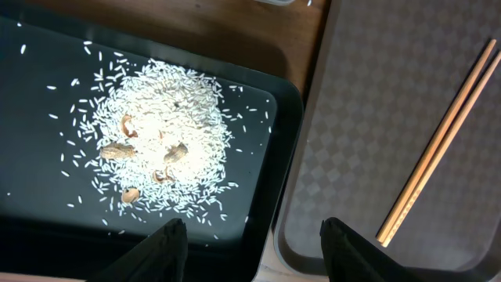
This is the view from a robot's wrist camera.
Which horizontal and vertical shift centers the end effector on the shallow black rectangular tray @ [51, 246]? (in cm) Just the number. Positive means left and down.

[16.8, 9.9]

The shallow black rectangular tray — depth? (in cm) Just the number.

21.1

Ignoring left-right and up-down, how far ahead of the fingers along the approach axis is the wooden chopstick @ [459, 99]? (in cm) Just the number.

18.7

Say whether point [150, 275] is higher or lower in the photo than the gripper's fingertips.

lower

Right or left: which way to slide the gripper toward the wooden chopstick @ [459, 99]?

right

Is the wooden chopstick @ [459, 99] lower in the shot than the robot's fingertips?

no

